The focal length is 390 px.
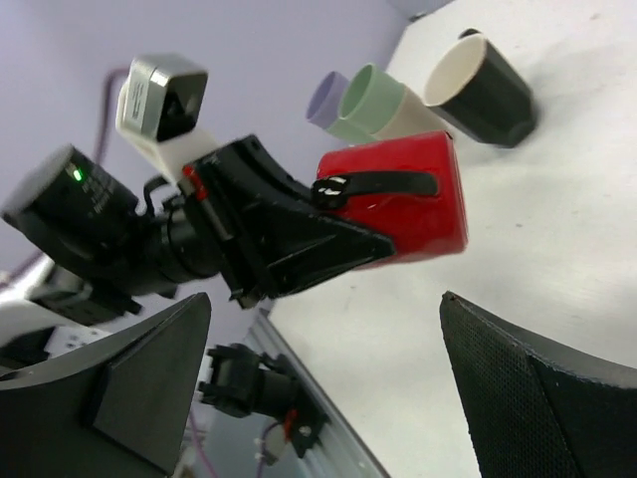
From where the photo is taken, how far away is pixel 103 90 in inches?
26.63

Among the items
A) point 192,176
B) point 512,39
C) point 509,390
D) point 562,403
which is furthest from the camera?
point 512,39

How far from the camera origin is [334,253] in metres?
0.228

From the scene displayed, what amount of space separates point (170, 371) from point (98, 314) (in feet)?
0.757

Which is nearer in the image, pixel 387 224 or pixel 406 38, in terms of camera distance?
pixel 387 224

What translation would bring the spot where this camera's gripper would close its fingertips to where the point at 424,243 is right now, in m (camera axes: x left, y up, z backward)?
(-0.058, 0.019, -0.078)

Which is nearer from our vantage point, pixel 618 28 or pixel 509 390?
pixel 509 390

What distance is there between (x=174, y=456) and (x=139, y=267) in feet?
0.573

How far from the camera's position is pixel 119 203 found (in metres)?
0.255

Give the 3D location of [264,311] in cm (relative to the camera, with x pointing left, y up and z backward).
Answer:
(13.7, -14.5, -86.4)

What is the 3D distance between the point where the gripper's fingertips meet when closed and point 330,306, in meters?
0.497

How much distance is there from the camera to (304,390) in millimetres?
581

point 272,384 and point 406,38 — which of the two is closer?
point 272,384

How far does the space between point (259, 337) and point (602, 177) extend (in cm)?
66.0

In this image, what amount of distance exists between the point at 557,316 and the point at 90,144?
2.449 feet

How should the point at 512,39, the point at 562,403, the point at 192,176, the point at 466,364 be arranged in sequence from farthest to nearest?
the point at 512,39 > the point at 192,176 > the point at 466,364 > the point at 562,403

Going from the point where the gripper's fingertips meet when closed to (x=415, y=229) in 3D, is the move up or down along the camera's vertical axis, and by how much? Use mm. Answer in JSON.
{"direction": "up", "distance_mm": 27}

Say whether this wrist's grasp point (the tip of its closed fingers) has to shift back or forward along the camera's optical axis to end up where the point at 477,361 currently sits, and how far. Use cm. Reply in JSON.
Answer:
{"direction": "back", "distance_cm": 3.8}

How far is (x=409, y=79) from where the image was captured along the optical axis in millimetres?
732

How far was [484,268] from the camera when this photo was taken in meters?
0.408

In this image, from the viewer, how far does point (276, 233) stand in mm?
226

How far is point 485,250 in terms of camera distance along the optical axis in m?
0.416

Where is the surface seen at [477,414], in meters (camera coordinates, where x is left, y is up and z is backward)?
(-0.043, -0.049, -0.112)

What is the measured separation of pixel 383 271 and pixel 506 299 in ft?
0.674

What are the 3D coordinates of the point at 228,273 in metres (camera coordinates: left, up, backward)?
(0.058, -0.017, -0.232)

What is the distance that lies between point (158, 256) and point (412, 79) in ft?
2.037

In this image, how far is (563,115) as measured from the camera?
400 millimetres
